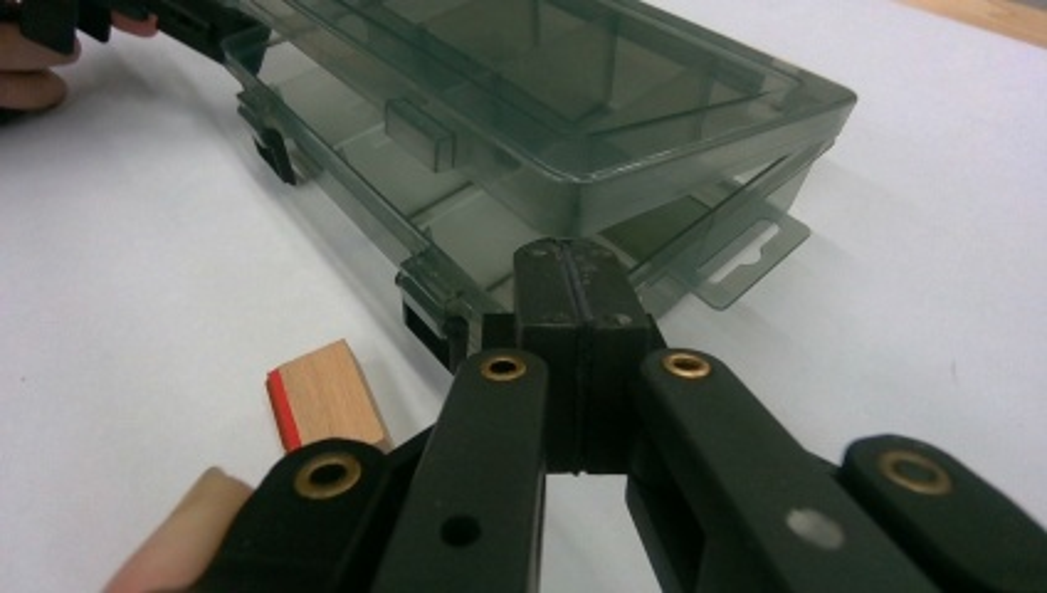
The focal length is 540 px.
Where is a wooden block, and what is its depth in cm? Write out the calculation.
Location: (322, 401)
Edge pixels: (280, 429), (369, 393)
Size in pixels = √((369 - 280)² + (429 - 393)²) = 96 px
True size ≈ 2.4 cm
Distance = focal length × true size / size in pixels = 540 × 2.4 / 96 = 13.5 cm
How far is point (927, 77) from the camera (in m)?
0.25
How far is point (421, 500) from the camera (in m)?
0.05
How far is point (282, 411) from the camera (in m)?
0.14
